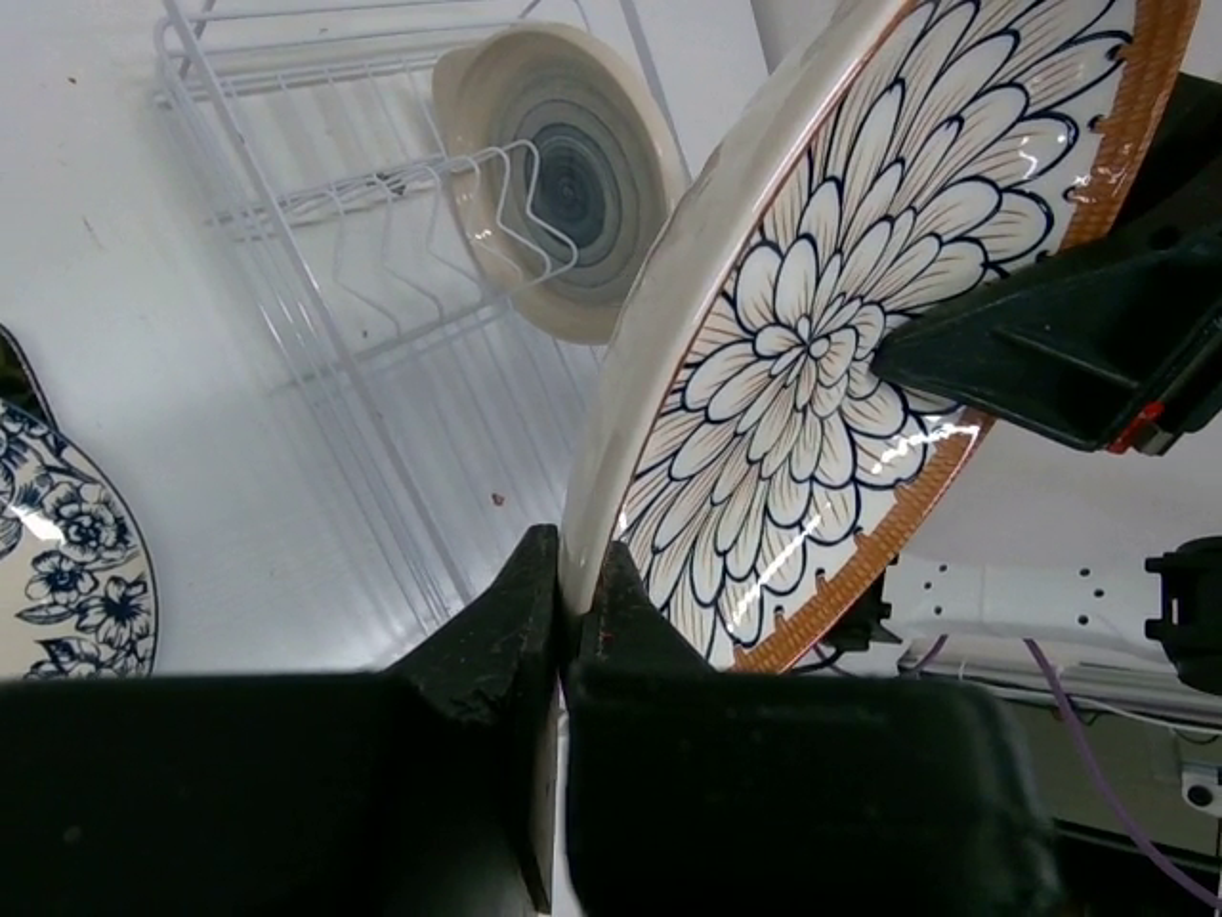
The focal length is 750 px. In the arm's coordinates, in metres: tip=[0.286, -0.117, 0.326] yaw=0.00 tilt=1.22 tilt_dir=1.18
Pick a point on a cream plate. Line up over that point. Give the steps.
Cream plate: pixel (569, 209)
Where the gripper would land: (137, 568)
Error right in the picture ≈ 0.186 m
Error up in the picture ≈ 0.223 m
Picture right, in the arm's axes = (cos(yaw), sin(yaw)) = (cos(0.00), sin(0.00)) = (1.000, 0.000)
Picture up, in the arm's axes = (-sin(yaw), cos(yaw)) = (0.000, 1.000)
Move = error right × picture right + error up × picture up = 0.186 × (1.000, 0.000) + 0.223 × (0.000, 1.000) = (0.186, 0.223) m
Target = tip + move = (0.286, -0.117) + (0.186, 0.223) = (0.472, 0.106) m
Distance to move = √(0.186² + 0.223²) = 0.290 m
Already lined up (within 0.02 m)? 0.290 ≥ 0.02, so no
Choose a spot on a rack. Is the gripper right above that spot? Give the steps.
Rack: pixel (447, 405)
Where the gripper would land: (137, 568)
Error right in the picture ≈ 0.173 m
Error up in the picture ≈ 0.113 m
Picture right, in the arm's axes = (cos(yaw), sin(yaw)) = (cos(0.00), sin(0.00)) = (1.000, 0.000)
Picture up, in the arm's axes = (-sin(yaw), cos(yaw)) = (0.000, 1.000)
Move = error right × picture right + error up × picture up = 0.173 × (1.000, 0.000) + 0.113 × (0.000, 1.000) = (0.173, 0.113) m
Target = tip + move = (0.286, -0.117) + (0.173, 0.113) = (0.459, -0.004) m
Distance to move = √(0.173² + 0.113²) = 0.207 m
Lined up (within 0.02 m)? 0.207 ≥ 0.02, so no
